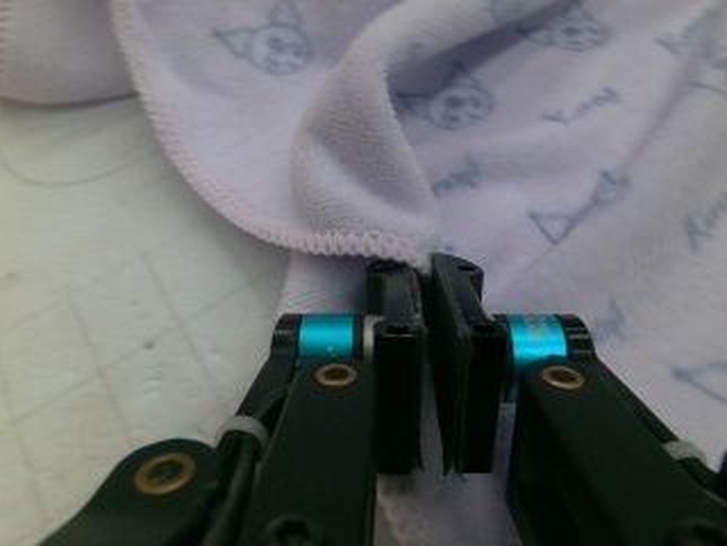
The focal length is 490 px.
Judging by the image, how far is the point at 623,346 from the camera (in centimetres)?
11.2

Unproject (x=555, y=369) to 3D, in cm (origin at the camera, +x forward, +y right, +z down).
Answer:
(7.3, 2.8, 1.4)

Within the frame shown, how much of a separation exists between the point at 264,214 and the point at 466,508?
0.232 ft

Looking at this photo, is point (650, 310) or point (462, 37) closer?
point (650, 310)

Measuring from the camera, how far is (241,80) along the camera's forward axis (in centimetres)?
14.3

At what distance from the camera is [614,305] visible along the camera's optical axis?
101 mm

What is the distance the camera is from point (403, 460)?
81 millimetres

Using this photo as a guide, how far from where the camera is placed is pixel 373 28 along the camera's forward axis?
0.127 meters

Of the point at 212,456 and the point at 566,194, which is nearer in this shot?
the point at 212,456

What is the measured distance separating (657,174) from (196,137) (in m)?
0.124

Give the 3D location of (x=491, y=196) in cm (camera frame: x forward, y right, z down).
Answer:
(12.1, 3.2, -1.9)

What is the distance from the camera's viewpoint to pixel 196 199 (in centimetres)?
13.4

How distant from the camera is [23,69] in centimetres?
15.0

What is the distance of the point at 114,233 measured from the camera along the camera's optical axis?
0.135 m

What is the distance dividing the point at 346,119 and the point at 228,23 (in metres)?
0.060

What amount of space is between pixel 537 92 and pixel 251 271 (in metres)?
0.100

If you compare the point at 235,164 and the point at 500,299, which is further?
the point at 235,164
